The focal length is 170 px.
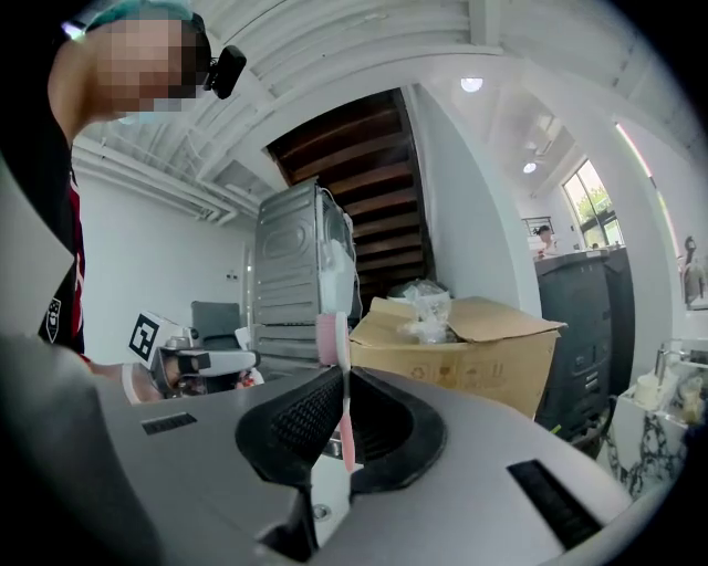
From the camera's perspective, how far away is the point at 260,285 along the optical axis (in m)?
0.913

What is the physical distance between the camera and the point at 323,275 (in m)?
0.827

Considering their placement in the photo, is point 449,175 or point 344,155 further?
point 344,155

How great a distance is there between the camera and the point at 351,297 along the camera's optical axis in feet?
3.281

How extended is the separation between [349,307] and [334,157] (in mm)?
1407

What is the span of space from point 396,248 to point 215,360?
2060 millimetres

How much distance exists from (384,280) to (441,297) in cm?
192.7

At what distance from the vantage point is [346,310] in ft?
3.041

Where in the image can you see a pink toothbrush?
(333, 337)

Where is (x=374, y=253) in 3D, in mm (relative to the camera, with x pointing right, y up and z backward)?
(286, 377, -2166)

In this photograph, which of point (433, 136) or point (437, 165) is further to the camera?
point (437, 165)

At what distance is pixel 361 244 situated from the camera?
7.079 feet

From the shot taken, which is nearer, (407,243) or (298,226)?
(298,226)

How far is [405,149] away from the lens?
124.0 cm

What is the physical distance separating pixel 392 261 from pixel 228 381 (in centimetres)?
220.0

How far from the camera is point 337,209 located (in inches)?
43.60

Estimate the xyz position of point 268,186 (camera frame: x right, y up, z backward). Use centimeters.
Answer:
(-109.3, 124.5, -185.2)

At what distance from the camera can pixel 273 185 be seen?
1603 mm
